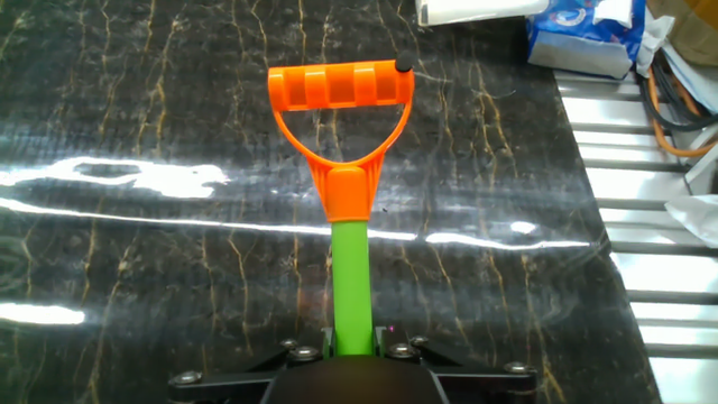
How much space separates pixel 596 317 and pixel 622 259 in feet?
0.183

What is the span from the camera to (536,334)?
353 millimetres

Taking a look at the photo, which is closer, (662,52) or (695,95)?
(695,95)

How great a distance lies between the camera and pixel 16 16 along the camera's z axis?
1.613 ft

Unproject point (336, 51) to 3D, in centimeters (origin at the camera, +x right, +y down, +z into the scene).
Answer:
(-2.6, -14.2, 49.3)

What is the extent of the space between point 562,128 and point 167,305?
1.174 feet

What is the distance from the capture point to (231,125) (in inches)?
17.19

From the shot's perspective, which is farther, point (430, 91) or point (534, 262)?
point (430, 91)

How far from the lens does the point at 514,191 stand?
416 millimetres

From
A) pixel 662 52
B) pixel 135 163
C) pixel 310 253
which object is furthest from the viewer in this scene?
pixel 662 52

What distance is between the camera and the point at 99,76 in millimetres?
457

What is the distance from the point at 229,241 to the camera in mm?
377

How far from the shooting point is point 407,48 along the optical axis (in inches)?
19.72

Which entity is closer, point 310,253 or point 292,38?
point 310,253

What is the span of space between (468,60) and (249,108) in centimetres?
21.6

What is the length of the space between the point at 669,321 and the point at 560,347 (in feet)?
0.284

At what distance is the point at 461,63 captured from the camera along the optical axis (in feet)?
1.618

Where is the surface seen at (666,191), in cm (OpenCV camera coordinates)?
(25.5, -0.5, 42.6)

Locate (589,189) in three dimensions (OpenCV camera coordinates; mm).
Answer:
(189, -7, 422)

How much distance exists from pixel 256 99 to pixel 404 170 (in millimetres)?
149

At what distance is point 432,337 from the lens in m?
0.348

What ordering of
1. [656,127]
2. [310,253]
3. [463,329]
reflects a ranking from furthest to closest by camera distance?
[656,127], [310,253], [463,329]

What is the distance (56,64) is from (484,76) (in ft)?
1.293
